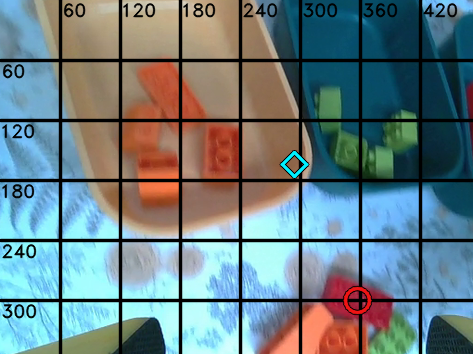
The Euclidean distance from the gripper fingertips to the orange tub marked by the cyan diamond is 21.7 centimetres.
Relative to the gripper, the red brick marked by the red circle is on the right.
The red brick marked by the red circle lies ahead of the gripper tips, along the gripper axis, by 18.1 centimetres.
